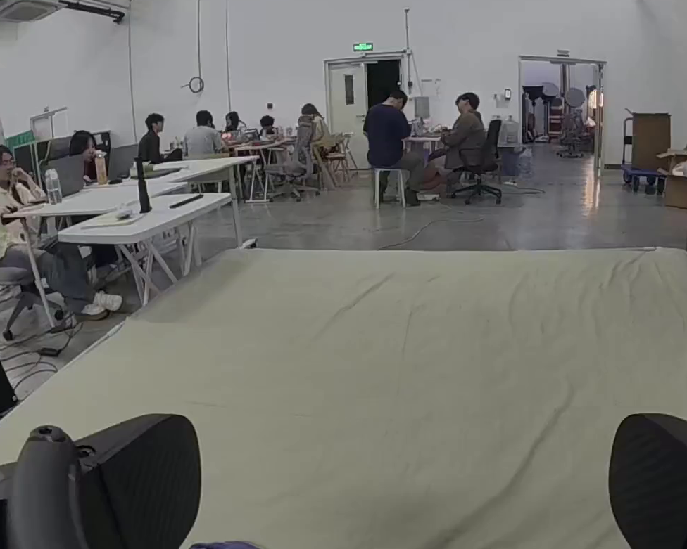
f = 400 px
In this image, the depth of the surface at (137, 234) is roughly 1.14 meters.
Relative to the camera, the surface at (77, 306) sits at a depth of 2.17 meters.
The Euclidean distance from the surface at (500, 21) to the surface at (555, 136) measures 2.33 meters.
